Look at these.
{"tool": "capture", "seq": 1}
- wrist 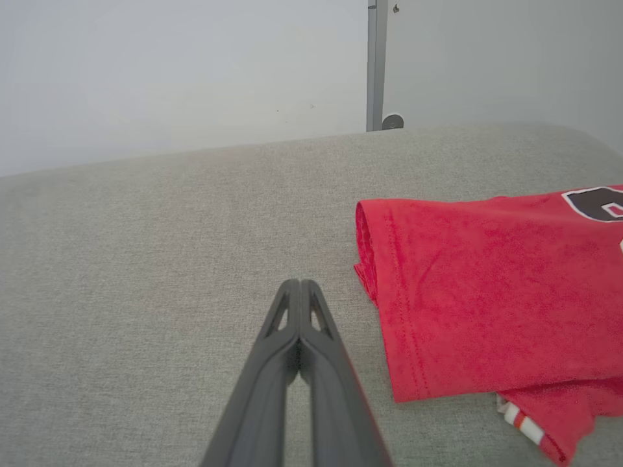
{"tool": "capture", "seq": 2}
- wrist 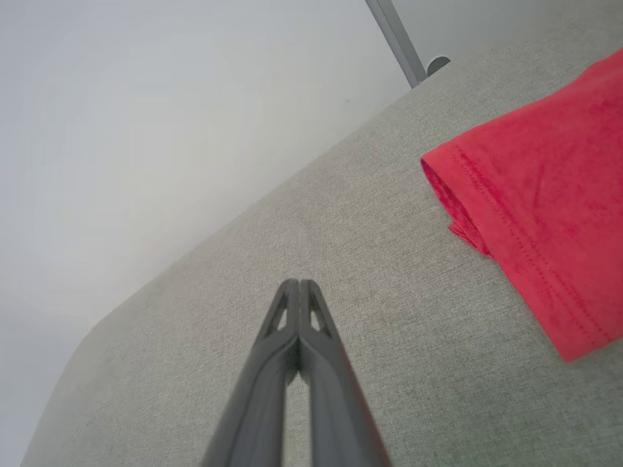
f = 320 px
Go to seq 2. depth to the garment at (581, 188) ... 15.1 cm
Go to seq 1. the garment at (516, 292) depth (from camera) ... 19.0 cm
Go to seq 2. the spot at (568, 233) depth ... 14.9 cm
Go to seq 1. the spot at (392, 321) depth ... 19.3 cm
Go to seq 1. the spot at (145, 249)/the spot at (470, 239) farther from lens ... The spot at (145, 249)
